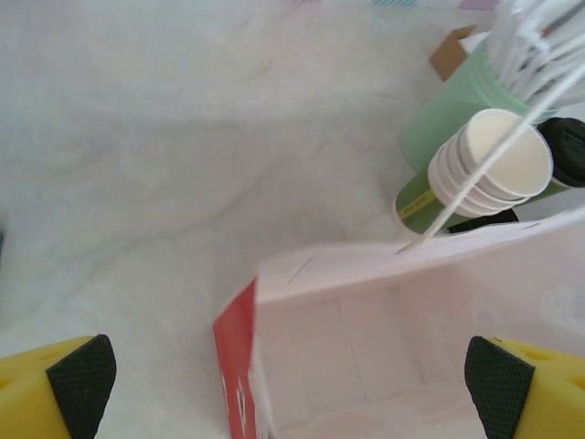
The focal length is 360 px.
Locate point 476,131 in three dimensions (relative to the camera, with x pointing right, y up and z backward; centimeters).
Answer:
(16.9, 8.0, -31.7)

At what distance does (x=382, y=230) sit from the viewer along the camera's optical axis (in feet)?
1.437

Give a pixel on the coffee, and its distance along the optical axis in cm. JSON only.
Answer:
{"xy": [566, 149], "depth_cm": 38.7}

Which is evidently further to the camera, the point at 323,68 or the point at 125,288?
the point at 323,68

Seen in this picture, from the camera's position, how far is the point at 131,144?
397 millimetres

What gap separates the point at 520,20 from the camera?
11.74 inches

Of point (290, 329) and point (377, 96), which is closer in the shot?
point (290, 329)

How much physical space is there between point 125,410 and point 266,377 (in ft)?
0.417

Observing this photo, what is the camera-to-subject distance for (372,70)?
0.531m

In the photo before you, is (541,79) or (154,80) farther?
(154,80)

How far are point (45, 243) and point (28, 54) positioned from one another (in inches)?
9.04

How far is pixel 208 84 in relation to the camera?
451mm

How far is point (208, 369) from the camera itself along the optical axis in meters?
0.338

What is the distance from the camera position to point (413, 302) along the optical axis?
1.338 feet

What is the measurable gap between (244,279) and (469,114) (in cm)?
29.7

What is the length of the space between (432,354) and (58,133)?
470 mm

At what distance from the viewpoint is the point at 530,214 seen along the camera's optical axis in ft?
1.668

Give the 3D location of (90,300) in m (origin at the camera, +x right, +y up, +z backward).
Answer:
(-0.184, -0.075, -0.333)
